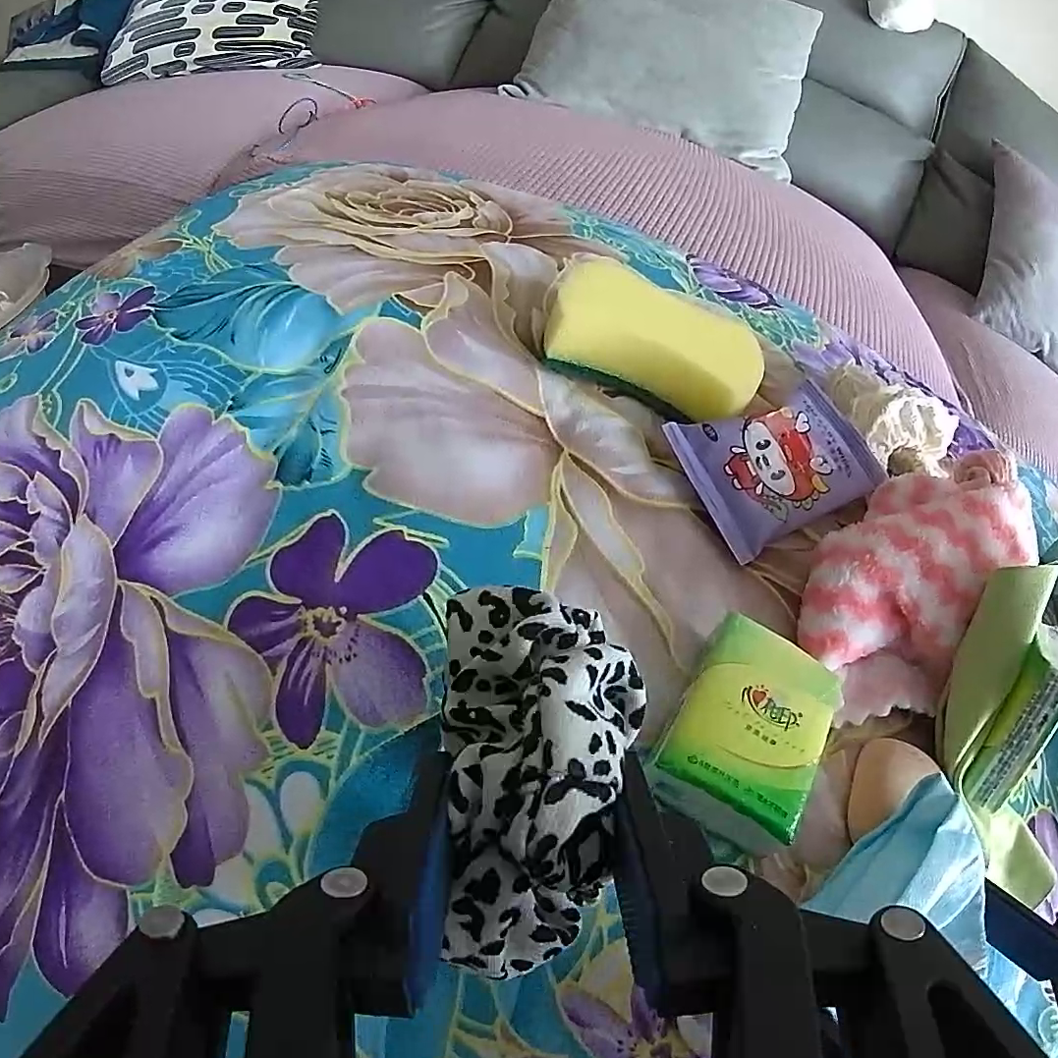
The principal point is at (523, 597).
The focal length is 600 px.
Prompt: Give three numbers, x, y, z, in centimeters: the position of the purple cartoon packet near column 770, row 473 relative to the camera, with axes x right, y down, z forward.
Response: (9.7, -5.6, 22.0)

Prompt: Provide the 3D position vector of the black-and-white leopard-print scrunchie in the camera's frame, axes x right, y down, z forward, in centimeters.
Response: (0.3, 1.7, 10.1)

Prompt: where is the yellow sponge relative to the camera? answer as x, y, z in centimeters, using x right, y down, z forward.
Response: (5.0, -11.4, 22.9)

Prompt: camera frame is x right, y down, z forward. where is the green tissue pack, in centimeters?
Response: (6.1, 3.6, 15.8)

